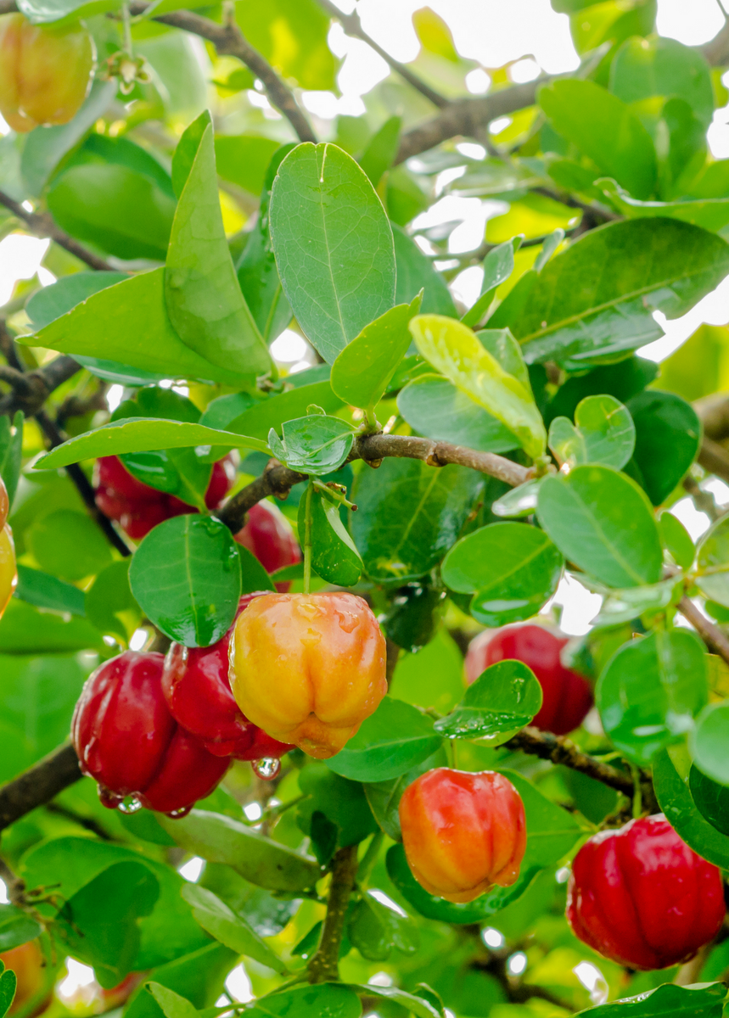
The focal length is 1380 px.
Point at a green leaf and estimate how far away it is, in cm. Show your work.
Position in the image: (208, 276)
Edge pixels: (202, 115), (226, 367)
Size in the image = sqrt((226 - 202)^2 + (367 - 115)^2) = 253 px
Real size: about 4.0 cm
Distance from the camera = focal length * real size / size in the image = 1380 * 4.0 / 253 = 21.8 cm
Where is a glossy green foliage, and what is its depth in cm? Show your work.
Position in the image: (331, 246)
Edge pixels: (311, 144), (343, 348)
Size in the image = sqrt((343 - 311)^2 + (348 - 144)^2) = 206 px
Real size: about 3.1 cm
Distance from the camera = focal length * real size / size in the image = 1380 * 3.1 / 206 = 20.8 cm
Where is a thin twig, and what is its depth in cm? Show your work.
Position in the image: (334, 916)
Edge pixels: (321, 981), (350, 845)
Size in the image = sqrt((350 - 321)^2 + (981 - 845)^2) = 139 px
Real size: about 2.7 cm
Distance from the camera = focal length * real size / size in the image = 1380 * 2.7 / 139 = 26.8 cm
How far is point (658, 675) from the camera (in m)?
0.162
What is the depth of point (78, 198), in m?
0.303
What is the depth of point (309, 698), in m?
0.197
